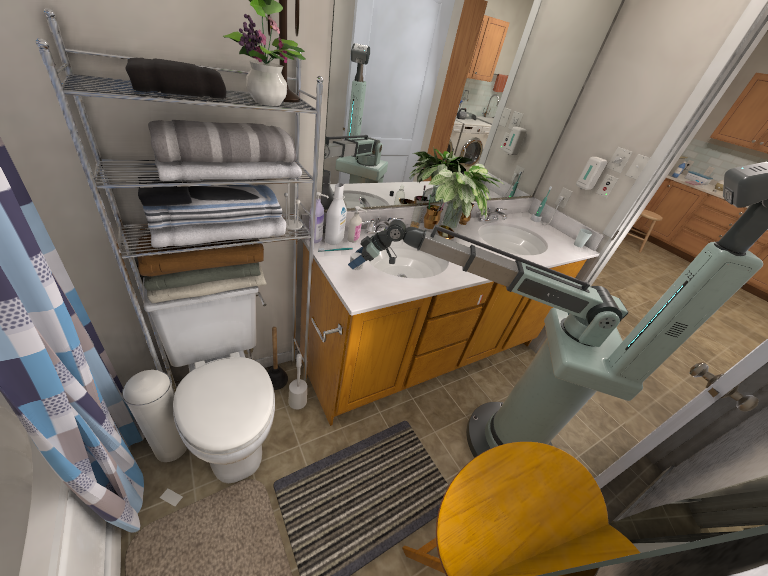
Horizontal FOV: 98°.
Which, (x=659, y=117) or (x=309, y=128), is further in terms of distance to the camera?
(x=659, y=117)

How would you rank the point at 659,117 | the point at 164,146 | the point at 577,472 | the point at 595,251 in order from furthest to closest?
the point at 595,251, the point at 659,117, the point at 577,472, the point at 164,146

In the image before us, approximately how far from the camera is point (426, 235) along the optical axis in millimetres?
1219

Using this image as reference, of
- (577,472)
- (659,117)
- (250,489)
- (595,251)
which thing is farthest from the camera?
(595,251)

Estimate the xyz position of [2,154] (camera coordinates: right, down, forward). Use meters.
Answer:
(-0.989, -0.346, 0.865)

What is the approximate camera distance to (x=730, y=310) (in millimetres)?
3563

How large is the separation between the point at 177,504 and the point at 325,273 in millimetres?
1139

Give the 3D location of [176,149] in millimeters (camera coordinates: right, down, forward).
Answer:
(-587, -392, 945)

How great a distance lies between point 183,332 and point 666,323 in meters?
1.697

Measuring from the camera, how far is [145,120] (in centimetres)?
104.3

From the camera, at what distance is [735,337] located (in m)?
3.155

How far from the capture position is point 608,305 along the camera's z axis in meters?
1.193

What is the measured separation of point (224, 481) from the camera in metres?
1.468

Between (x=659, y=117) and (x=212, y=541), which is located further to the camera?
(x=659, y=117)

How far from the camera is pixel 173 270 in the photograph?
115.1 centimetres

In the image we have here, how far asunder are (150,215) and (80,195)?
0.284m

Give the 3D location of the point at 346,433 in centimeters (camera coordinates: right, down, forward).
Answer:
(-19.7, 76.3, 175.0)

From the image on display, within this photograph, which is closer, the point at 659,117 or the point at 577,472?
the point at 577,472

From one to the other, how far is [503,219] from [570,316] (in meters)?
0.836

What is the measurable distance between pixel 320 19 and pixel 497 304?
1452mm

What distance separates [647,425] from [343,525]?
200.1 cm

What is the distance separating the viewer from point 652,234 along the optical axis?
4.672 m

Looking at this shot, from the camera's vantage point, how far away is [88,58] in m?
0.907
